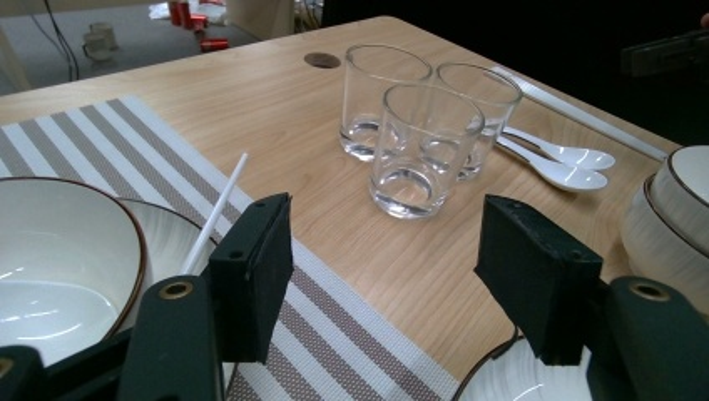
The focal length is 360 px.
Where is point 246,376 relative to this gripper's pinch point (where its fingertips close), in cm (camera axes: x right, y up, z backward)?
(-6.6, -8.5, -7.5)

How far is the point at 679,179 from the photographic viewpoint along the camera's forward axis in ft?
0.755

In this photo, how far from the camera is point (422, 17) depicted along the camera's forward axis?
1314mm

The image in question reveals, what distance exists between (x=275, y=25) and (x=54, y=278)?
6.856 feet

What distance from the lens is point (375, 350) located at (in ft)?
0.688

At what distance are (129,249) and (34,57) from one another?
2.066m

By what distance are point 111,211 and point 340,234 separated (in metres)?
0.146

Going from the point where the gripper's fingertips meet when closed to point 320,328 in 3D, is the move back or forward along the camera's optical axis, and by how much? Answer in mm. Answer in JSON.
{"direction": "forward", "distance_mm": 101}

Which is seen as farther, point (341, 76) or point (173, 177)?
point (341, 76)

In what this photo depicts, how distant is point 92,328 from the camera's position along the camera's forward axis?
0.168m

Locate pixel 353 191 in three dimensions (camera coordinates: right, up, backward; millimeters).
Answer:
(0, 8, -306)

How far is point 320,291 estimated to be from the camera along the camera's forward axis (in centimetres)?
23.2

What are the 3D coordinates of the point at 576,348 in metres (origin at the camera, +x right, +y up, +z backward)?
(0.046, -0.031, -0.075)

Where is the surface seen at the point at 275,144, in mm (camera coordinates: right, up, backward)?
(-73, 51, -334)

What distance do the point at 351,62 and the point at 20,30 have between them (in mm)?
2284

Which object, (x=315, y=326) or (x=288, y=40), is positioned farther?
(x=288, y=40)

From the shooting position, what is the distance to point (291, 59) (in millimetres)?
471

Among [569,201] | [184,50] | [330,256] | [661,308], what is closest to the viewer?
[661,308]

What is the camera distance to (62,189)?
167 millimetres

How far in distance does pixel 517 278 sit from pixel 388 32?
1.938ft

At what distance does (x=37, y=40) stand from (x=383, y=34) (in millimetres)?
1974

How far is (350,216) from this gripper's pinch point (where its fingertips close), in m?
0.171

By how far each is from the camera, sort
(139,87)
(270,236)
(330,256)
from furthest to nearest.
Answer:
(139,87) → (330,256) → (270,236)

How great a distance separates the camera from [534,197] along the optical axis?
337 millimetres

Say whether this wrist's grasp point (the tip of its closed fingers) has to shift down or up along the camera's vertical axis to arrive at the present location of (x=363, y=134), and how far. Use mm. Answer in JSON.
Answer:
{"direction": "up", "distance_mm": 66}

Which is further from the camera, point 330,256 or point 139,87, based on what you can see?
point 139,87

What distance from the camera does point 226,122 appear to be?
34.8cm
